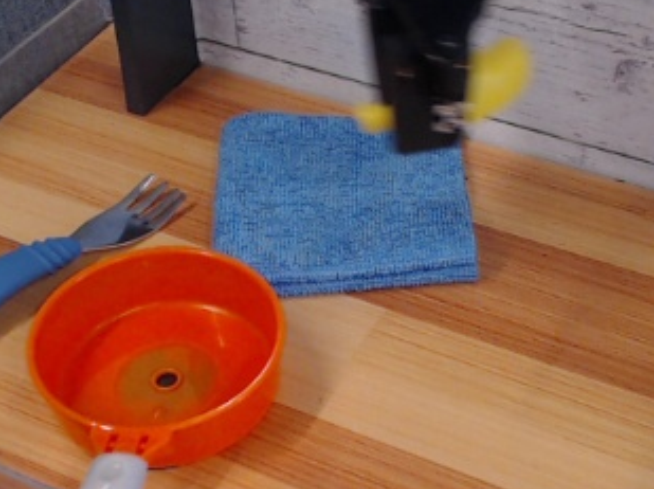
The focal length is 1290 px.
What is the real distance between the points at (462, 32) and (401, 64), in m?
0.029
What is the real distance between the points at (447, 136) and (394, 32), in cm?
4.3
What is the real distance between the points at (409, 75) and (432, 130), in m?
0.035
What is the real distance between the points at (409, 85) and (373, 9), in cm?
4.3
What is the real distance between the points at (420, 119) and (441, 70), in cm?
5.0
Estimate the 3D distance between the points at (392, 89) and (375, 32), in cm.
4.1
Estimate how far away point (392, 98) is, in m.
0.436
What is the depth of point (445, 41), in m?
0.399
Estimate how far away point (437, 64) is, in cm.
42.1
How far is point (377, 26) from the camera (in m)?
0.461
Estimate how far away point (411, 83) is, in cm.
42.9
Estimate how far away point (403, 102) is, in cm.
43.4
